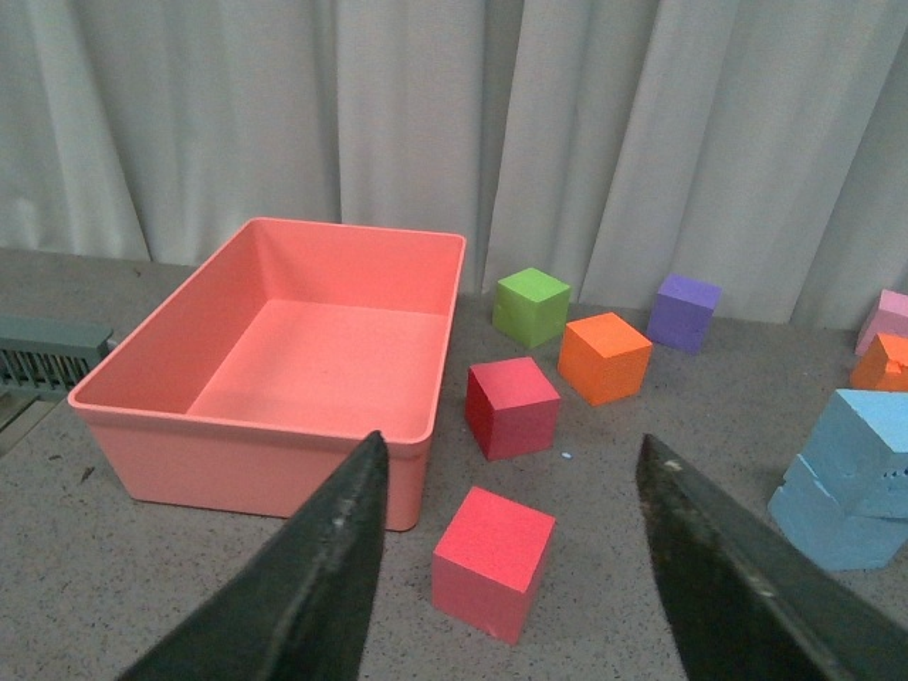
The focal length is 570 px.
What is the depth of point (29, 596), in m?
0.358
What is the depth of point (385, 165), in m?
0.649
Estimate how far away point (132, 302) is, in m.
0.675
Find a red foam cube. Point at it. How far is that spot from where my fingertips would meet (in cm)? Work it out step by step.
Where the fingertips would meet: at (510, 451), depth ≈ 10.2 cm
Red foam cube: at (490, 554), depth ≈ 33.8 cm
Ahead = object depth - fingertip depth = 33.8 - 10.2 = 23.6 cm
Right of the fingertips ≈ 1.2 cm
Down from the fingertips ≈ 10.4 cm
Total distance = sqrt(ahead^2 + right^2 + down^2) = sqrt(23.6^2 + 1.2^2 + 10.4^2) = 25.8 cm
